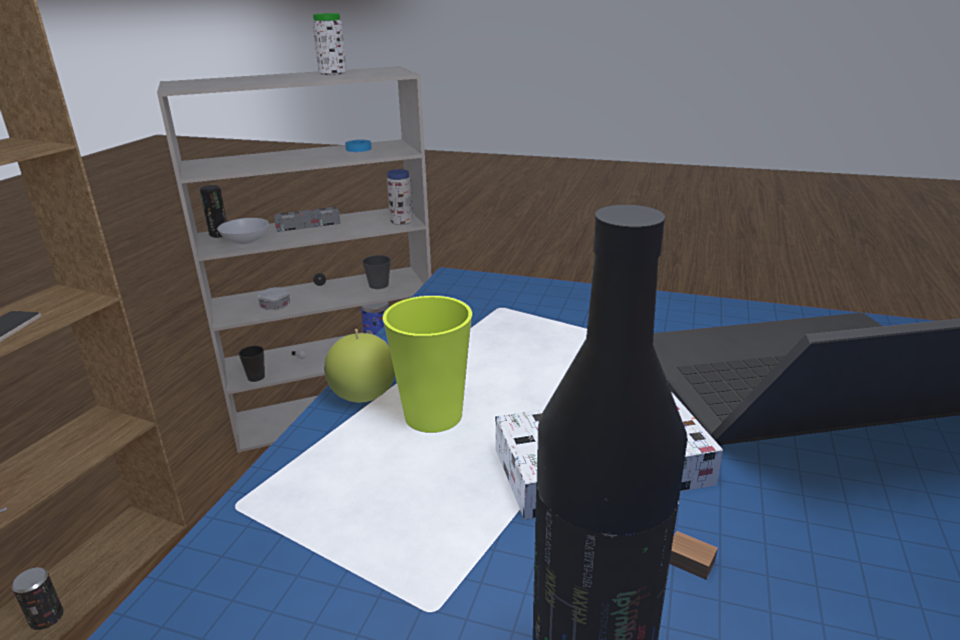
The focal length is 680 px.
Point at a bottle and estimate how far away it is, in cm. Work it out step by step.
Location: (610, 454)
Opposite edges: (539, 421), (683, 425)
Apparent span = √((683 - 539)² + (425 - 421)²) = 144 px
Real span ≈ 7.1 cm
Depth = focal length · real span / apparent span = 680 · 7.1 / 144 = 33.5 cm
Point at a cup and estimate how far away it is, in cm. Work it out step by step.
Location: (430, 359)
Opposite edges: (427, 296), (427, 432)
Apparent span = 432 - 296 = 136 px
Real span ≈ 13.2 cm
Depth = focal length · real span / apparent span = 680 · 13.2 / 136 = 66.0 cm
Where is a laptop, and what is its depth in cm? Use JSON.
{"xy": [812, 375], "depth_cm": 52.2}
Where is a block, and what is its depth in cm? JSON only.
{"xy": [692, 555], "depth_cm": 49.8}
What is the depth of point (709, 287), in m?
2.963
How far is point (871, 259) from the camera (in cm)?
321.1
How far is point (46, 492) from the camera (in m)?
1.366
